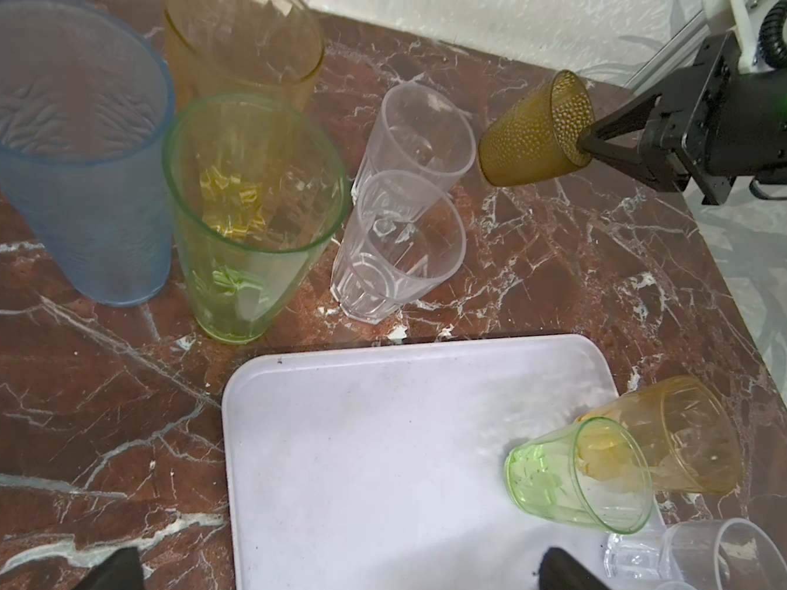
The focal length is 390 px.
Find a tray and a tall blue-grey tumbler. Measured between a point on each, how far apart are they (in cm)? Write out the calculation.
Tray: at (388, 548), depth ≈ 28.1 cm
Tall blue-grey tumbler: at (49, 81), depth ≈ 19.0 cm
Difference in the image plane ≈ 30.9 cm
Depth difference = 28.1 − 19.0 = 9.1 cm
Distance = √(difference in the image plane² + depth difference²) = √(30.9² + 9.1²) = 32.2 cm
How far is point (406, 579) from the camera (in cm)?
27.9
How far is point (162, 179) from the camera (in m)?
0.187
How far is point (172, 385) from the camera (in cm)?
26.8
